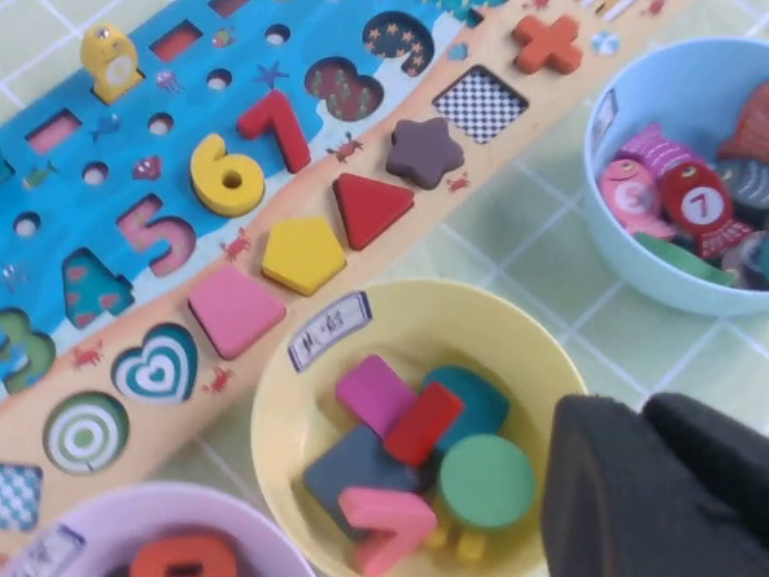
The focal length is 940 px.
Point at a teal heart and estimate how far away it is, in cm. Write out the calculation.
Location: (158, 370)
Edges: (113, 363), (197, 363)
Span in pixels = 197 - 113 = 84 px
Physical span ~ 3.6 cm
Distance from the camera = focal length * physical span / span in pixels = 940 * 3.6 / 84 = 40.3 cm
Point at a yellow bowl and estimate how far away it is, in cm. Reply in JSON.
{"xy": [423, 324], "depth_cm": 37.4}
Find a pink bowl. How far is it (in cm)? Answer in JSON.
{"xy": [54, 574], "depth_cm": 33.2}
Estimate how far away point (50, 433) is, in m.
0.384
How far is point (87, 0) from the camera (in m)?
0.504
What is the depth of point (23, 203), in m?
0.439
